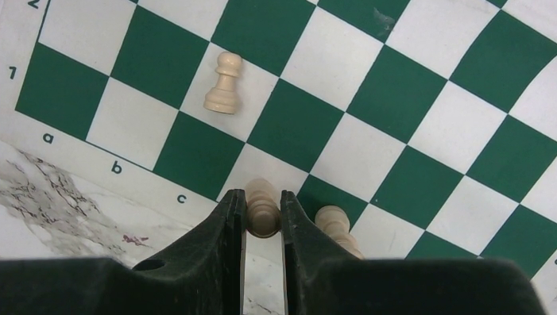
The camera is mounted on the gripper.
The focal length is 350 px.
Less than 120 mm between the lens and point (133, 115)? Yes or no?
No.
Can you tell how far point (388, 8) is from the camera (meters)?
0.159 m.
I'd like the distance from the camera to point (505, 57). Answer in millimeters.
165 mm.
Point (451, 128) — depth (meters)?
0.176 m.
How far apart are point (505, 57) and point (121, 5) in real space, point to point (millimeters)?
184 mm.
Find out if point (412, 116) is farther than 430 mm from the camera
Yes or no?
No.
